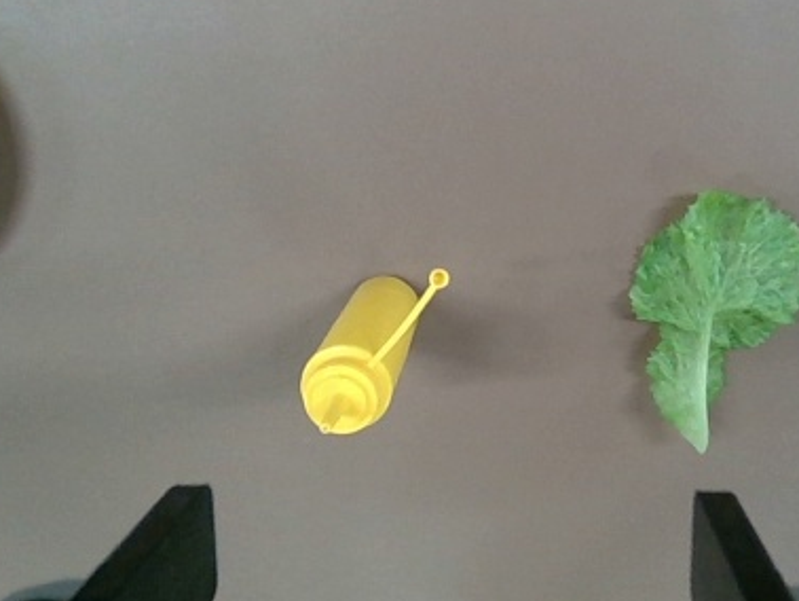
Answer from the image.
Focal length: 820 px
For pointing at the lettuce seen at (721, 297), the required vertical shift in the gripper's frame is down.
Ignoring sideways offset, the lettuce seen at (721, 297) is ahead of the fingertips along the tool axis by 37 centimeters.
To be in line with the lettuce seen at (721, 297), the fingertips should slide 15 centimeters right.
